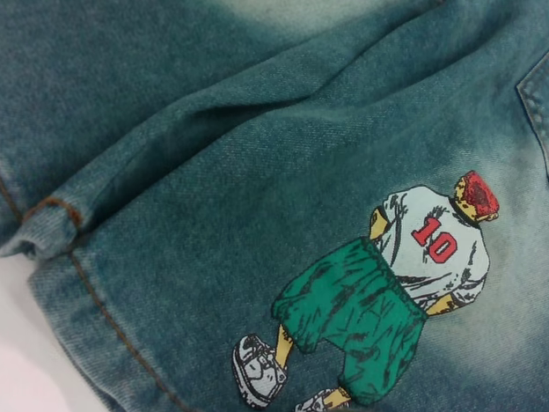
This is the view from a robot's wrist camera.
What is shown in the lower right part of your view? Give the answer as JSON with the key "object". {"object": "printed cartoon figure"}
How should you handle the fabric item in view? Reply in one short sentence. Pinch a fold of the cloth gently and lift it slowly, without scraping the printed design.
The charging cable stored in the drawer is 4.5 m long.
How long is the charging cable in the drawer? 4.5 m long
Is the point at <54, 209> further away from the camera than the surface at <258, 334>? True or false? False
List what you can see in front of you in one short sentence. I see a faded denim garment with orange-brown stitching and a printed cartoon figure, lying on a white surface.
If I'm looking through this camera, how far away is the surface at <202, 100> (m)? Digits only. 0.206
